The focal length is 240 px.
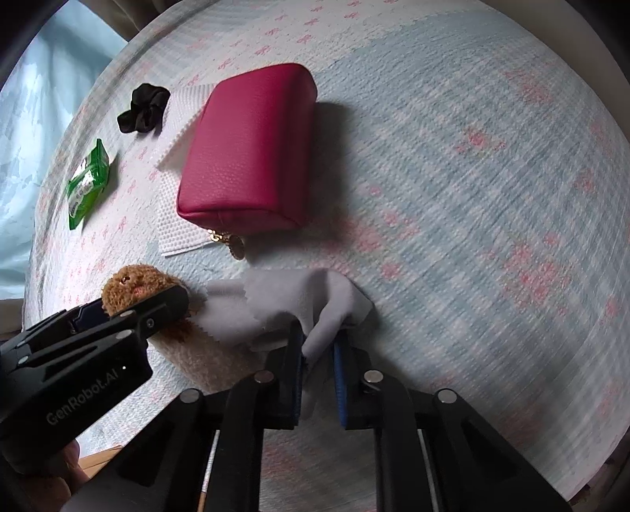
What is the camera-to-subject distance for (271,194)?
0.093 m

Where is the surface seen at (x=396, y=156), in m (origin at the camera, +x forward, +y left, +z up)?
(0.117, -0.045, 0.062)

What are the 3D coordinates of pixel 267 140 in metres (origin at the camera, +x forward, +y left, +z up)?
(0.093, 0.021, 0.056)

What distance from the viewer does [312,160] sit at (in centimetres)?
12.9

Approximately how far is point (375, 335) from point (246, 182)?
9.3cm

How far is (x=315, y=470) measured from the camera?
11.5cm

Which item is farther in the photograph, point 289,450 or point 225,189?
point 289,450

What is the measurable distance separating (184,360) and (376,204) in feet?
0.436

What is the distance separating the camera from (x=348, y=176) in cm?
12.3

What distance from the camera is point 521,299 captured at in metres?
0.095

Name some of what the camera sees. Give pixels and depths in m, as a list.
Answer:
- pouch (248, 150): 0.093 m
- grey cloth (284, 307): 0.113 m

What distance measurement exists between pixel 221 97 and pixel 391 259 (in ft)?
0.423

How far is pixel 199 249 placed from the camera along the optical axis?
145mm

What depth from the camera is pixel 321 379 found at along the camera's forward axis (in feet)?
0.366

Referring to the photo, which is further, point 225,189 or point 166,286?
point 166,286

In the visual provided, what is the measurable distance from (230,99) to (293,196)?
0.232 feet

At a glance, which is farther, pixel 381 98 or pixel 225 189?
pixel 381 98

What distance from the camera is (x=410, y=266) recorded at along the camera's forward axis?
0.371ft
